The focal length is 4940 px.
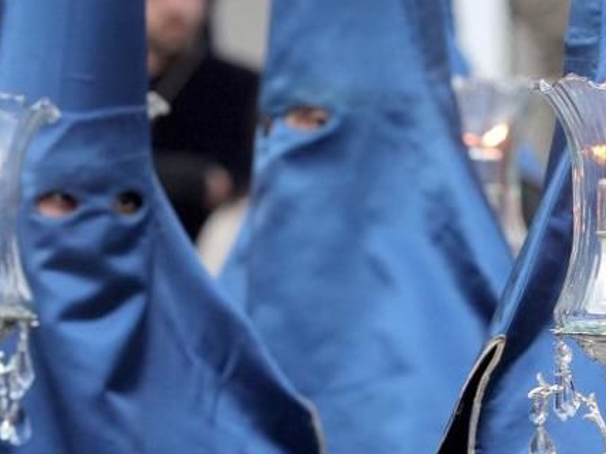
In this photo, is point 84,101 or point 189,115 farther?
point 189,115

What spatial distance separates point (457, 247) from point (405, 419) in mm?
393

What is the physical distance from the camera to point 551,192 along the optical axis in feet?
24.1

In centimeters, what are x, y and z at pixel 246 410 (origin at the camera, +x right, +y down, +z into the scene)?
(-10, 33, 888)

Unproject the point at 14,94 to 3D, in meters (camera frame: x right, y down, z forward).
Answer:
(-0.51, -0.23, 8.68)

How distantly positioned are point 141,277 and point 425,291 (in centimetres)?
122

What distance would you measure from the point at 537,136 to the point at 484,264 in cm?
743

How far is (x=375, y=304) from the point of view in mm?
9781

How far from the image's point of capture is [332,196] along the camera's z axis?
32.1 ft

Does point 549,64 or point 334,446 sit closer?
point 334,446

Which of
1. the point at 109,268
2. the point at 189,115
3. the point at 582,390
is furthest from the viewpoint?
the point at 189,115

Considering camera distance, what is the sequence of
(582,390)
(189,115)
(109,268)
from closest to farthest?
(582,390) < (109,268) < (189,115)

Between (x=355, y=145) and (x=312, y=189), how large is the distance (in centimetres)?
13

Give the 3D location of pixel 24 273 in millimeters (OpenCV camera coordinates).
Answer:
(-481, 80, 8548)

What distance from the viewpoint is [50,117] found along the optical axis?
827cm

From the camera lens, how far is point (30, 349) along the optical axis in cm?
855

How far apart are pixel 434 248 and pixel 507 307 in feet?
7.91

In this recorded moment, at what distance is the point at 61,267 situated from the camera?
8605 millimetres

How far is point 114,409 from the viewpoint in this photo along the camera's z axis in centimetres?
859

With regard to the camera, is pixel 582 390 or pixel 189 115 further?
pixel 189 115

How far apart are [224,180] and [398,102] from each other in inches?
201

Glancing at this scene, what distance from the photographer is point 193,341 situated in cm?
879

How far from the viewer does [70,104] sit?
8.74 meters
